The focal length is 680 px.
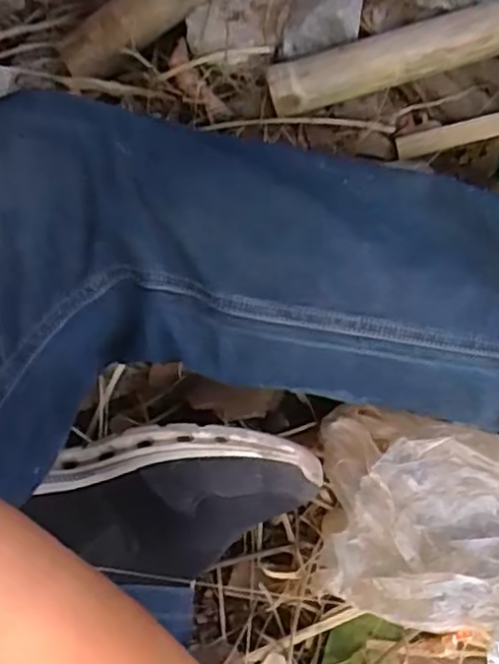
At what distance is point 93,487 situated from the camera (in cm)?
43.1

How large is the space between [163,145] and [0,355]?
148 millimetres

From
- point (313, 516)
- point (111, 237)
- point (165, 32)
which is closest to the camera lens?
point (111, 237)

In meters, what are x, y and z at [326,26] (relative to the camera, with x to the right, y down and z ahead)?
(0.066, -0.249, 0.598)

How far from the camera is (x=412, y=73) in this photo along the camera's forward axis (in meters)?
0.571

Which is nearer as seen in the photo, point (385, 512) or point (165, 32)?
point (385, 512)

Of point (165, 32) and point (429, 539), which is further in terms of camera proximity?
point (165, 32)

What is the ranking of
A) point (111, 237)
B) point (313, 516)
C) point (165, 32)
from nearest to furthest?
point (111, 237) < point (313, 516) < point (165, 32)

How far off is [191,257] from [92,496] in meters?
0.161

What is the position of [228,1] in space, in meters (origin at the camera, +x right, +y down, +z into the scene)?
(-0.014, -0.284, 0.645)

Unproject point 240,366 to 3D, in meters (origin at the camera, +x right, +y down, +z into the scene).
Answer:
(-0.005, 0.023, 0.435)

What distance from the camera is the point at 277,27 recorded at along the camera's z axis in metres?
0.624

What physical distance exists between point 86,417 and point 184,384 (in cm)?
7.6

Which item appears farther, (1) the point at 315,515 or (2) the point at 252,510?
(1) the point at 315,515

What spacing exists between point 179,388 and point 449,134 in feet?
1.005

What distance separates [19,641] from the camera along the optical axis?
0.248 metres

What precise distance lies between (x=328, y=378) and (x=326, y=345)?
3.4cm

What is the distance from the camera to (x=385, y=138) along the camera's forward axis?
592 mm

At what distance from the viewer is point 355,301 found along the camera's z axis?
0.414m

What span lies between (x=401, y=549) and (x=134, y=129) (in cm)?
29.4

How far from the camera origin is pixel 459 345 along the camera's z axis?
417 mm

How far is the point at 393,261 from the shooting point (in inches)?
16.77

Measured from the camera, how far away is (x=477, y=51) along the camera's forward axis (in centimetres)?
57.1
